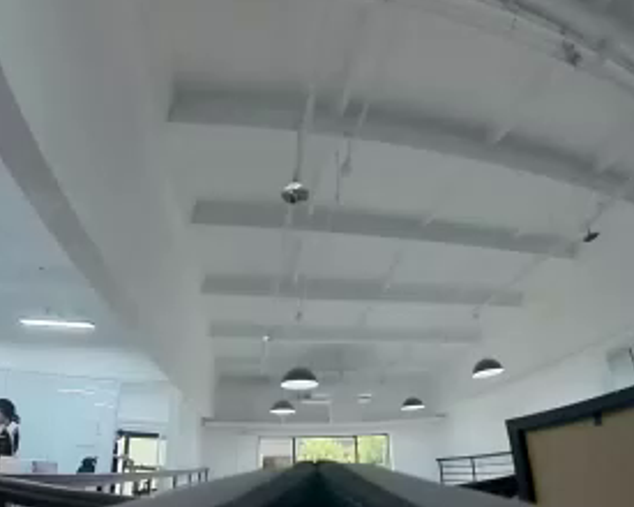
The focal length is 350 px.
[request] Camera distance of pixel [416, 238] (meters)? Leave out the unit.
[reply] 3.979
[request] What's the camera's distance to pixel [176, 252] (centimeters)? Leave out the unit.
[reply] 345.7
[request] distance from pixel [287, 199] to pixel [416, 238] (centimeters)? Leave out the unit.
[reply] 206.9
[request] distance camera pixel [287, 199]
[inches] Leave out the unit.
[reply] 95.7
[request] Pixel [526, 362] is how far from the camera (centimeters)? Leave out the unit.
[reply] 502.2
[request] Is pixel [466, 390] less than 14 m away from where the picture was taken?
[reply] Yep.
